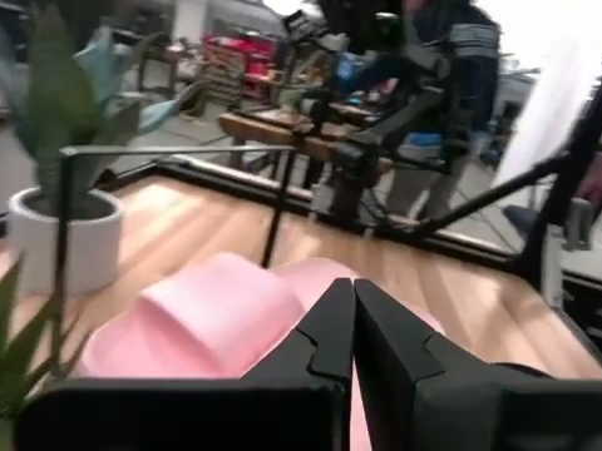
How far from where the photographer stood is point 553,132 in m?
3.370

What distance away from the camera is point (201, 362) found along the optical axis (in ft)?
0.777

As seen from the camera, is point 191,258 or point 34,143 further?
point 191,258

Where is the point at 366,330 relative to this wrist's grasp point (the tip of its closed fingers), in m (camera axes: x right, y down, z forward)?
(-0.002, 0.002, -0.026)

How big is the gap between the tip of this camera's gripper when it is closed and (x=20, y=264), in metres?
0.183

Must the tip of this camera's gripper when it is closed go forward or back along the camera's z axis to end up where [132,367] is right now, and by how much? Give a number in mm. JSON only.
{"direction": "forward", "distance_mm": 133}

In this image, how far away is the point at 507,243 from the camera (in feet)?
2.865

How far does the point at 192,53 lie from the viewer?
4.775 meters

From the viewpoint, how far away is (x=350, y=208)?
76.8cm

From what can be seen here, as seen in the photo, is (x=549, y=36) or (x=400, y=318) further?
(x=549, y=36)

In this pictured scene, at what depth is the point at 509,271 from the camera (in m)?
0.764

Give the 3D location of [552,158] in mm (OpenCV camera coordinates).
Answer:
(443, -118, 689)

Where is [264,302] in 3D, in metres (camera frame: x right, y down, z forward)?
(-0.023, 0.050, 0.262)

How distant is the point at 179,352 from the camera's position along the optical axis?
0.820 feet

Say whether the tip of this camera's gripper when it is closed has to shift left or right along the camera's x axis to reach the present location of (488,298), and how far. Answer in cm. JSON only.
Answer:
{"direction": "right", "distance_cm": 27.8}

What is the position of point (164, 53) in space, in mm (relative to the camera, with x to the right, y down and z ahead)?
(-1595, -2028, 4861)

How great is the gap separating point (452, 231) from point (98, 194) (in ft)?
2.257

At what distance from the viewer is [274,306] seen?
0.858 ft

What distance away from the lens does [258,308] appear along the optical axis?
258 millimetres

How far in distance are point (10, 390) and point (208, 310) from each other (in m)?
0.102

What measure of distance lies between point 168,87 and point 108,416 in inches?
214.25

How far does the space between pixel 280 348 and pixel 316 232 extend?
648 millimetres

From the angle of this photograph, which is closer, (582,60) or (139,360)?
(139,360)

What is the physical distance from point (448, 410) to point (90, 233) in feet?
1.303

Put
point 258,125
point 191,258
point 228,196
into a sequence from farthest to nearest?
point 258,125 > point 228,196 > point 191,258

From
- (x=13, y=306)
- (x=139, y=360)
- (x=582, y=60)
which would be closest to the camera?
(x=13, y=306)

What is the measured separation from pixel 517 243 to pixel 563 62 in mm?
3258
